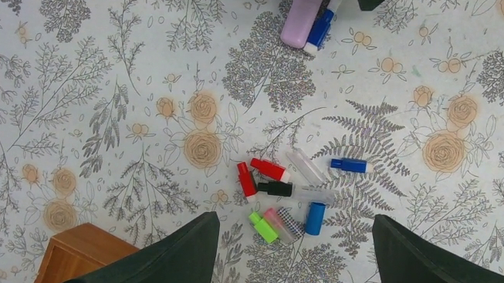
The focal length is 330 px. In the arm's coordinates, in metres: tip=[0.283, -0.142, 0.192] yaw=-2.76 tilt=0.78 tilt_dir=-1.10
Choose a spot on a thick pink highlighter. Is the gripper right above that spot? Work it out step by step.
Thick pink highlighter: pixel (308, 10)
Where the gripper would land: (314, 179)
Gap right in the image ≈ -0.005 m
Gap up in the image ≈ 0.153 m
Image right, in the arm's axes = (cos(yaw), sin(yaw)) = (cos(-2.76), sin(-2.76)) = (-0.928, -0.372)
Image up, in the arm's axes = (-sin(yaw), cos(yaw)) = (0.372, -0.928)
Move = gap right × image right + gap up × image up = -0.005 × (-0.928, -0.372) + 0.153 × (0.372, -0.928) = (0.062, -0.140) m
New position = tip + move = (0.283, -0.142) + (0.062, -0.140) = (0.345, -0.282) m
Length of the move = √(0.062² + (-0.140)²) = 0.153 m
Lined up (within 0.02 m)? 0.153 ≥ 0.02, so no
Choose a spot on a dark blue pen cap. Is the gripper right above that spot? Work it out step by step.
Dark blue pen cap: pixel (317, 207)
Where the gripper would land: (314, 179)
Gap right in the image ≈ 0.003 m
Gap up in the image ≈ -0.026 m
Image right, in the arm's axes = (cos(yaw), sin(yaw)) = (cos(-2.76), sin(-2.76)) = (-0.928, -0.372)
Image up, in the arm's axes = (-sin(yaw), cos(yaw)) = (0.372, -0.928)
Move = gap right × image right + gap up × image up = 0.003 × (-0.928, -0.372) + (-0.026) × (0.372, -0.928) = (-0.012, 0.023) m
New position = tip + move = (0.283, -0.142) + (-0.012, 0.023) = (0.271, -0.119) m
Length of the move = √((-0.012)² + 0.023²) = 0.026 m
Lined up (within 0.02 m)? 0.026 ≥ 0.02, so no
